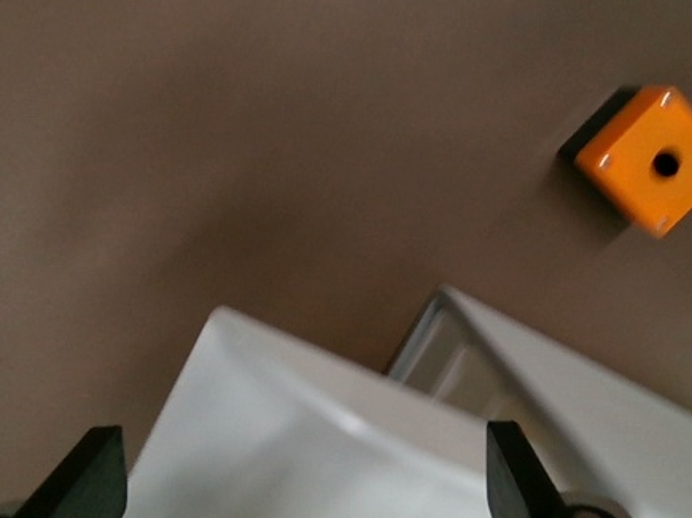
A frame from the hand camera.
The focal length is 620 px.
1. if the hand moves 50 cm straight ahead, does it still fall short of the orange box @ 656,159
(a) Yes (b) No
(b) No
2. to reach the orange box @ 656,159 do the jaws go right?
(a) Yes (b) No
(a) Yes
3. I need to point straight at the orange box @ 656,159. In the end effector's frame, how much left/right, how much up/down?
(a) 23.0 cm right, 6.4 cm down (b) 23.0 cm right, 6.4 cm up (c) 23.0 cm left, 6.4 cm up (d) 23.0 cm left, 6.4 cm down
(b) 23.0 cm right, 6.4 cm up
